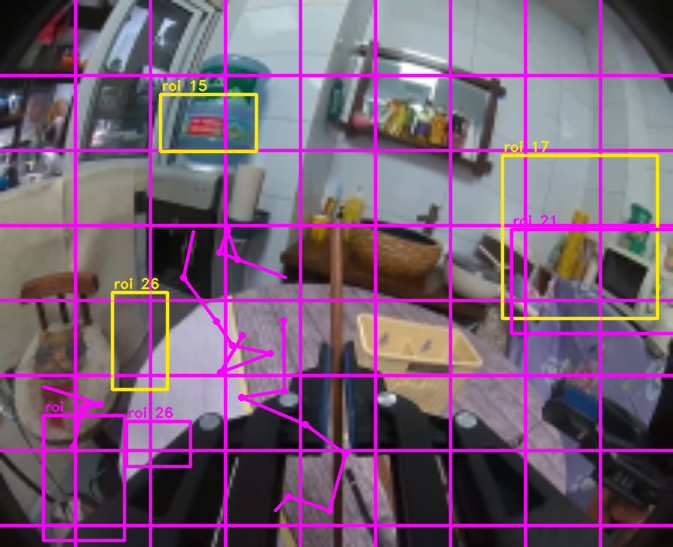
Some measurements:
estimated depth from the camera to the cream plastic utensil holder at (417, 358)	23 centimeters
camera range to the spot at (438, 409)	28 centimeters
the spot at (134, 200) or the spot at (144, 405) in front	The spot at (144, 405)
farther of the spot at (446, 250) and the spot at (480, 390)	The spot at (446, 250)
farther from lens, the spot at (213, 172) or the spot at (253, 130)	The spot at (253, 130)
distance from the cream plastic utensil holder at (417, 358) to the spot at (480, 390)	32 centimeters
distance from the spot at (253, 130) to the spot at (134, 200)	48 centimeters
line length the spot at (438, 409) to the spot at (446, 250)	110 centimeters
